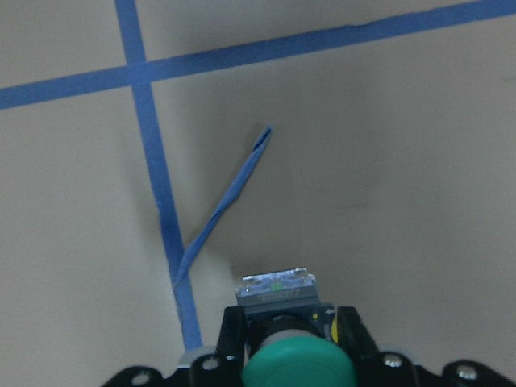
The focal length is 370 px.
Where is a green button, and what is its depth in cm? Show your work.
Position in the image: (297, 365)
Endpoints: (249, 359), (350, 359)
Size in the image = 350 - 249 = 101 px
Real size: about 3.1 cm
Distance from the camera = focal length * real size / size in the image = 370 * 3.1 / 101 = 11.4 cm
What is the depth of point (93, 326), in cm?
20.0
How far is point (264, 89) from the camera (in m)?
0.189
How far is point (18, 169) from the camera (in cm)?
19.0
